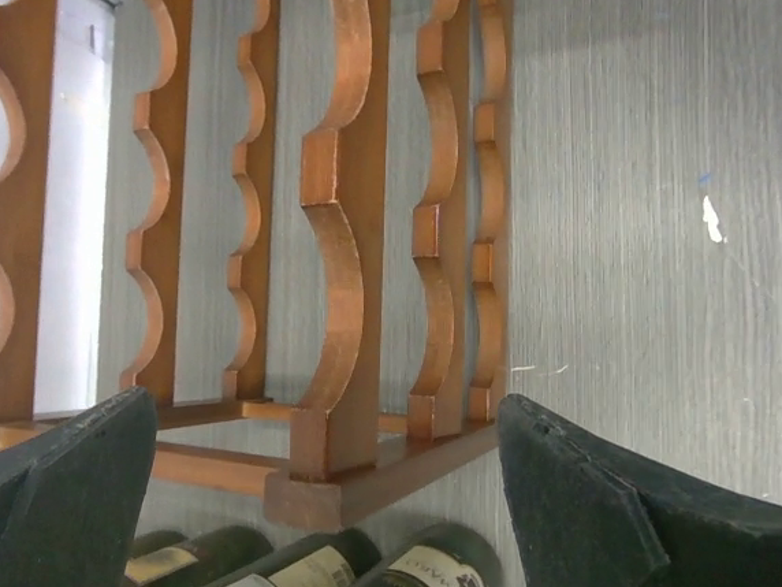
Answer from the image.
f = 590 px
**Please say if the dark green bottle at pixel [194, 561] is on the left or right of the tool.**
Left

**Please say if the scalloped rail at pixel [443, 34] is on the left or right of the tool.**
Right

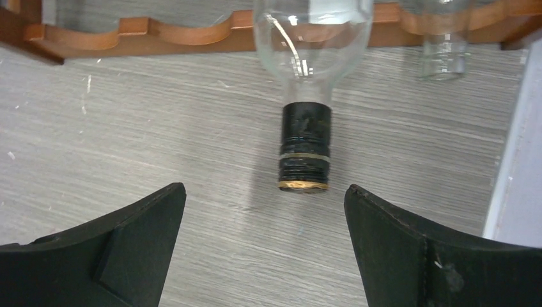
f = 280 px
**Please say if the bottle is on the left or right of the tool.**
Right

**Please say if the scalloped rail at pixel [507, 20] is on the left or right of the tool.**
Right

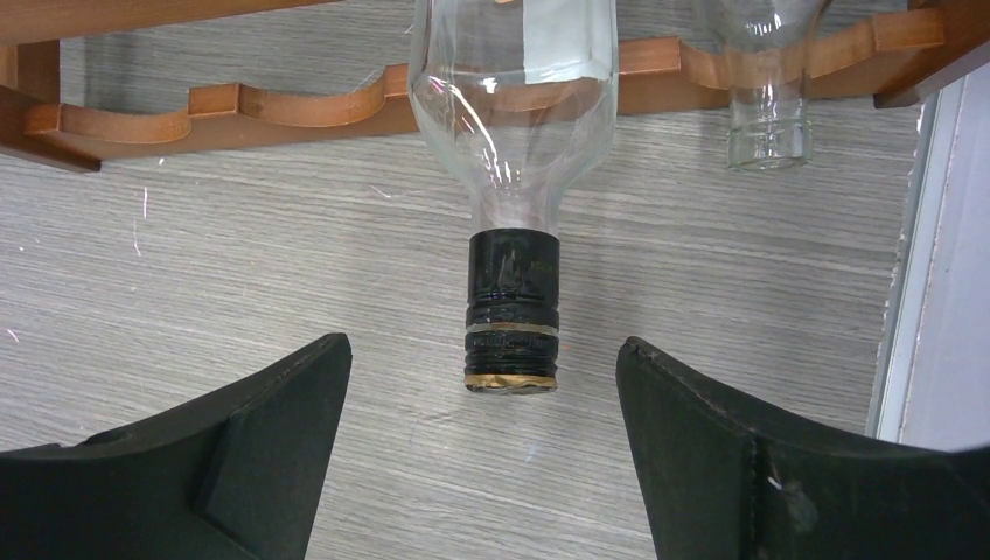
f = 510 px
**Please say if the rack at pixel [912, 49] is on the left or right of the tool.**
Right

